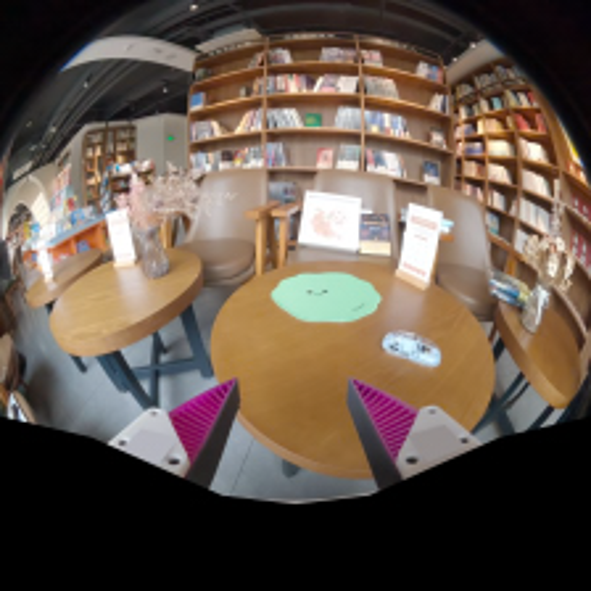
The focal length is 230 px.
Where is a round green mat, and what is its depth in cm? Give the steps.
Location: (328, 299)
Edges: (273, 296), (381, 296)
Span in the image = 381 − 273 = 108 px
Actual span ≈ 25.4 cm
Distance = focal length × actual span ÷ span in the image = 230 × 25.4 ÷ 108 = 54.1 cm
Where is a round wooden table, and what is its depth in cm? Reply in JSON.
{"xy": [278, 383], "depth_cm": 31.3}
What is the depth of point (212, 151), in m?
2.059
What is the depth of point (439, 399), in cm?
27.0
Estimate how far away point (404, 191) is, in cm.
195.8
